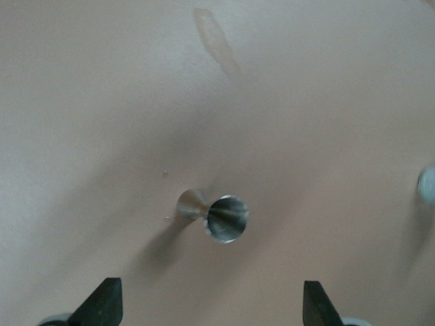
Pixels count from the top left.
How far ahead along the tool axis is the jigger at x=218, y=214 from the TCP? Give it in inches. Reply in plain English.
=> In the pointing direction, the distance still to close between the jaws and the jigger at x=218, y=214 is 6.3 in.
